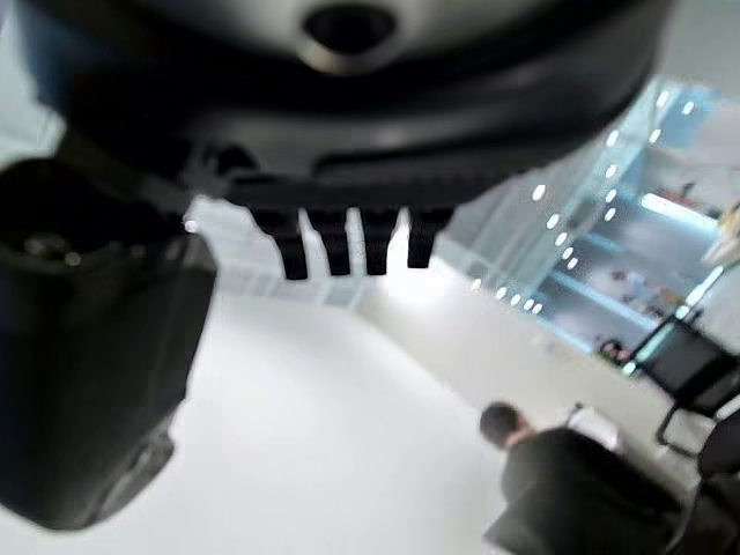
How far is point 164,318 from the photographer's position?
0.225ft

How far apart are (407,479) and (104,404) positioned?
1.509m

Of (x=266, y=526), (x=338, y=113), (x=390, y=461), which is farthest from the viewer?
(x=390, y=461)

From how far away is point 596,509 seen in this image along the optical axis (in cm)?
93.4

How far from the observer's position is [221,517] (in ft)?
2.980

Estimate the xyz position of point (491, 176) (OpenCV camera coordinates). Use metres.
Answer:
(0.023, -0.020, 0.062)

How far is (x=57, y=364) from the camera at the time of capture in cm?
6.2

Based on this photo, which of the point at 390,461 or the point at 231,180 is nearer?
the point at 231,180

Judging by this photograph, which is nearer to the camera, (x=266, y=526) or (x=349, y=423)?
(x=266, y=526)

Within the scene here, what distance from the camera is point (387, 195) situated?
7.0cm

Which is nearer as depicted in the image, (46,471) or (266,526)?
(46,471)

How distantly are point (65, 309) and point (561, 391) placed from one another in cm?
236.9

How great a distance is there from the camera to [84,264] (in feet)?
0.194

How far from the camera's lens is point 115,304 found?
0.064 meters

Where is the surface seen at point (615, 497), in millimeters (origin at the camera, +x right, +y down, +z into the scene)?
(728, 601, 977)

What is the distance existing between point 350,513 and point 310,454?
0.239m

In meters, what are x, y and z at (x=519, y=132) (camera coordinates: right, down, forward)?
(0.025, -0.024, 0.055)

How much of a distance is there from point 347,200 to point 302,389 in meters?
1.599

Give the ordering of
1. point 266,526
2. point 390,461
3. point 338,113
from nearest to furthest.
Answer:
point 338,113 → point 266,526 → point 390,461

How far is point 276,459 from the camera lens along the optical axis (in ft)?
3.806

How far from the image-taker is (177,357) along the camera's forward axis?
0.077 metres

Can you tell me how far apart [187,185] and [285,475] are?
1.239 meters

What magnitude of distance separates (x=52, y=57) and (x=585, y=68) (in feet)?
0.239
